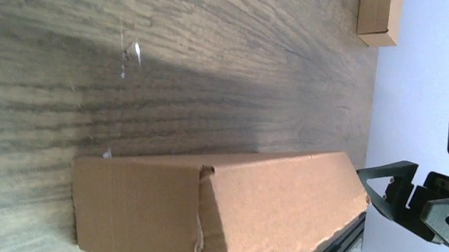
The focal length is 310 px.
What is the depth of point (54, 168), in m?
0.153
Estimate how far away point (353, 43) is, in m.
0.519
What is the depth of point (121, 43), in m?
0.173
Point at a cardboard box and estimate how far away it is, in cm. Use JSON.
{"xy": [213, 224], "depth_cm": 11.4}
